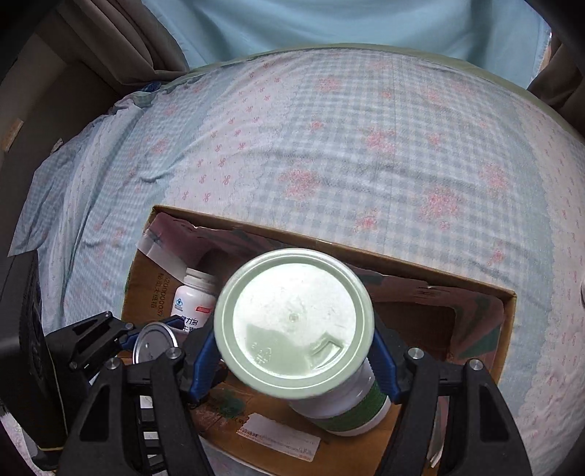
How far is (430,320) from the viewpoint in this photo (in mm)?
175

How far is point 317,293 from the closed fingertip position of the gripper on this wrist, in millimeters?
54

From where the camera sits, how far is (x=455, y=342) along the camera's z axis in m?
0.148

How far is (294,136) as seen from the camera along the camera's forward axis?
0.279 metres

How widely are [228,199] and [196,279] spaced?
4.58 inches

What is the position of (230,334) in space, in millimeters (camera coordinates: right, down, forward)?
(-22, 30, 72)

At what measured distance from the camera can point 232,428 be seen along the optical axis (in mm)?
133

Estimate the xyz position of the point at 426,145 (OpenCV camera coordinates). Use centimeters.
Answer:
(16.7, -12.9, 22.1)

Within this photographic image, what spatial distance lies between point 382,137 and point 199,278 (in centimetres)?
27.2

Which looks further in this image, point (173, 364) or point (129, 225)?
point (129, 225)

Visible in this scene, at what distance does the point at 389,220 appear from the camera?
8.46 inches

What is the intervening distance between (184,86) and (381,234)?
0.623 m

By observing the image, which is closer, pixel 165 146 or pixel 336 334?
pixel 336 334

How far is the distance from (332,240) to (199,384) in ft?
0.622

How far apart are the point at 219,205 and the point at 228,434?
261 mm

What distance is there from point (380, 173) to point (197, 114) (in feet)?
1.247

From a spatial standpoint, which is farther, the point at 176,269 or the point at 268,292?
the point at 176,269

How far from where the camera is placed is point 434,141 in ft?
0.719

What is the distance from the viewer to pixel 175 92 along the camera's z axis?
44.4cm

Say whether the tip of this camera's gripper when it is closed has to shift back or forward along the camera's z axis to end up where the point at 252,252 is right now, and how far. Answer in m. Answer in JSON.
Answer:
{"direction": "forward", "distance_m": 0.068}

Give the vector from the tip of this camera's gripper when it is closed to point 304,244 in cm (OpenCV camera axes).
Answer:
(0.7, -3.9, 1.2)

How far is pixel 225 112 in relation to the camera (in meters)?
0.342

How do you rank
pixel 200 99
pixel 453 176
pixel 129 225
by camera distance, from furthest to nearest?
pixel 200 99, pixel 129 225, pixel 453 176

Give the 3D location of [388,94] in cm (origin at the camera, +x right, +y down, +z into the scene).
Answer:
(14.5, -23.3, 25.5)

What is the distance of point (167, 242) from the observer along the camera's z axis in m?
0.210

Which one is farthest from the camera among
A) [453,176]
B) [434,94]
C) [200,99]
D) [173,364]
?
[200,99]

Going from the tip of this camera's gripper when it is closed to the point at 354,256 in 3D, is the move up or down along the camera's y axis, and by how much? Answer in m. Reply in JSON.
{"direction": "up", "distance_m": 0.032}
